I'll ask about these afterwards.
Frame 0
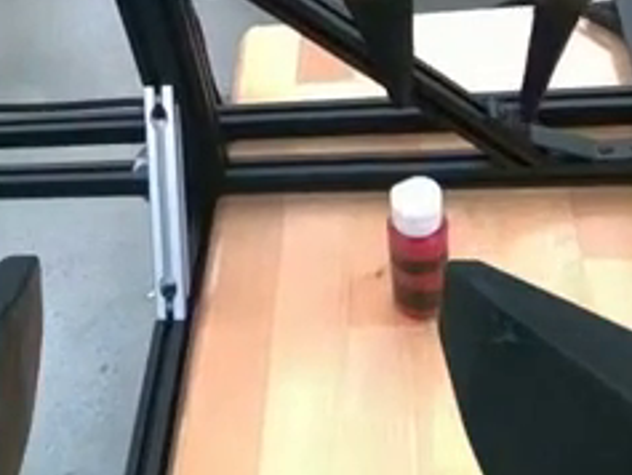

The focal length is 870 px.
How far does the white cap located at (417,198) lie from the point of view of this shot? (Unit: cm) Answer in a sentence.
It's about 48.3 centimeters away.
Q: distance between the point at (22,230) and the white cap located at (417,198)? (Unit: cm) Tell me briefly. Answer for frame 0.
Somewhere around 143.4 centimeters.
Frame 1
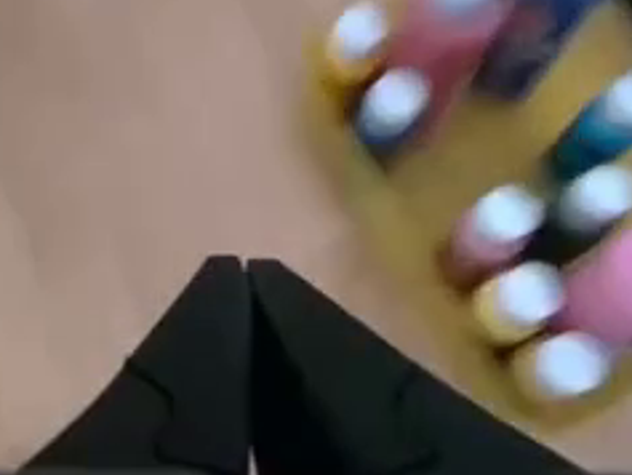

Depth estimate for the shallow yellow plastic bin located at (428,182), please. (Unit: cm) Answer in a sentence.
That's 56.1 centimeters.
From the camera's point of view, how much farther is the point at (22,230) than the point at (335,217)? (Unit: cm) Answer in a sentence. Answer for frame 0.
It's 114.3 centimeters farther away.
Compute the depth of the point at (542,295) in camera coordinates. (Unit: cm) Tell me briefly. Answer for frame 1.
43.6 centimeters.
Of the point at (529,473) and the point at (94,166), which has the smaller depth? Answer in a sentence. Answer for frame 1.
The point at (529,473) is nearer the lens.
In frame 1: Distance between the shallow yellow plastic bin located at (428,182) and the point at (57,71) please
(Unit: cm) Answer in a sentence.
It's about 25.2 centimeters.
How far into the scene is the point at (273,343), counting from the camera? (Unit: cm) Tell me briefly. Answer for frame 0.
Around 55.4 centimeters.
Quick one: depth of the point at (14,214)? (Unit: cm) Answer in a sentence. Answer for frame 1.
It's roughly 51.9 centimeters from the lens.
